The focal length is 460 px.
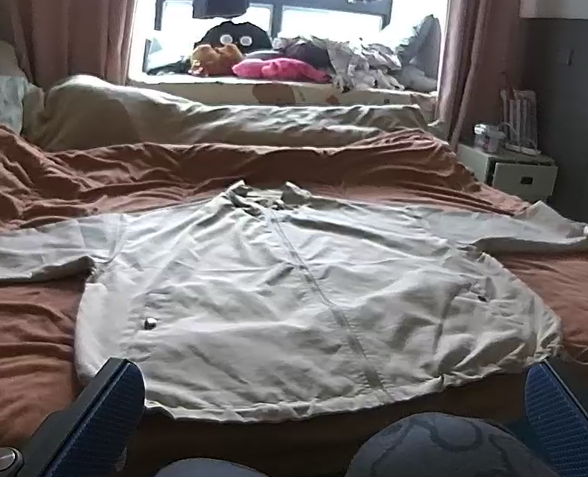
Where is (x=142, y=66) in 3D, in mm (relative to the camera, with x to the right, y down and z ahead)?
(-745, -824, 2021)

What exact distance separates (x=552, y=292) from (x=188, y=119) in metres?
1.21

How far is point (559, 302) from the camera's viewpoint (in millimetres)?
634

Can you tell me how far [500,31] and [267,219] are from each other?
1.74 meters

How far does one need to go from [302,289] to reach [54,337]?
1.145 feet

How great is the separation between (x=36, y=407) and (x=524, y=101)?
226.6cm

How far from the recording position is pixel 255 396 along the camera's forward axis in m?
0.42

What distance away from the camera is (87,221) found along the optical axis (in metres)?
0.86

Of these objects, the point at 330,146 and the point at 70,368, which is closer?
the point at 70,368

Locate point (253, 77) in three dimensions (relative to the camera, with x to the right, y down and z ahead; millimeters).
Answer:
(-201, -772, 2101)

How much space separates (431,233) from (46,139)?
1135mm

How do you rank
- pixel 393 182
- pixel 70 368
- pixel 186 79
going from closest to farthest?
pixel 70 368
pixel 393 182
pixel 186 79

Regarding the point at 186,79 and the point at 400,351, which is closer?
the point at 400,351

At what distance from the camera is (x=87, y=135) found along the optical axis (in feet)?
4.18

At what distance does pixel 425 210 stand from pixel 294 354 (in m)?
0.64

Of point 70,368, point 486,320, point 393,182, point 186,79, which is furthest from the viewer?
point 186,79

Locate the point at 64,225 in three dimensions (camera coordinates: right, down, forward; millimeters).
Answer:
(-463, -24, 841)

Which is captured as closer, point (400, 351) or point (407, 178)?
point (400, 351)

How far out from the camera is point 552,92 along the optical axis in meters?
1.90

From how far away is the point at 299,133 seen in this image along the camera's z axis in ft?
4.70

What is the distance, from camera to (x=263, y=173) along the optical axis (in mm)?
1191

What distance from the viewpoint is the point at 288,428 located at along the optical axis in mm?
402

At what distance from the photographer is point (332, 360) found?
47.4 cm
